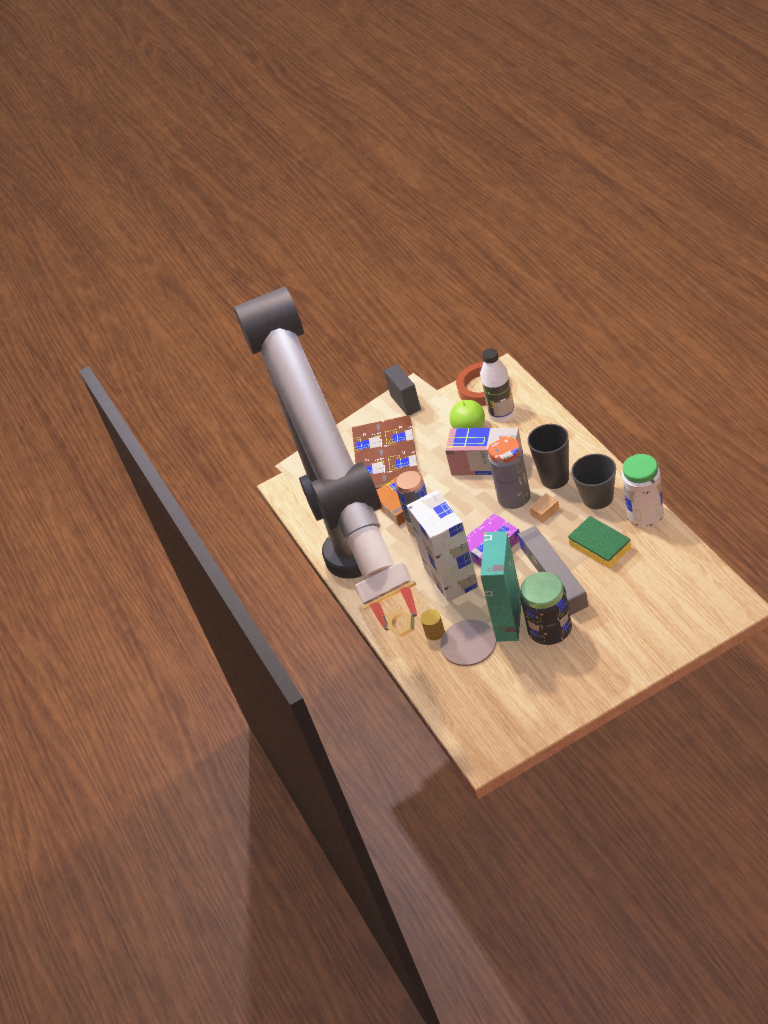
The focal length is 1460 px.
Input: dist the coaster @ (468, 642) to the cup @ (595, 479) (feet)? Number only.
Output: 1.4
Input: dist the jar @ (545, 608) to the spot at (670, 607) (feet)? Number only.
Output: 0.8
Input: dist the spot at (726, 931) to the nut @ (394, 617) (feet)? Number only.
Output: 3.4
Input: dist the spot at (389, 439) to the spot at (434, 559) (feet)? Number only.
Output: 1.4
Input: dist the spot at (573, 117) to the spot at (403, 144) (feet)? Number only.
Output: 1.9
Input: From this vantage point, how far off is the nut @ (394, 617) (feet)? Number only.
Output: 7.7
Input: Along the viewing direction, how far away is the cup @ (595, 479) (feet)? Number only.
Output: 8.9
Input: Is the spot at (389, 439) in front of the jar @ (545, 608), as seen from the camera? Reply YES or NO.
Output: NO.
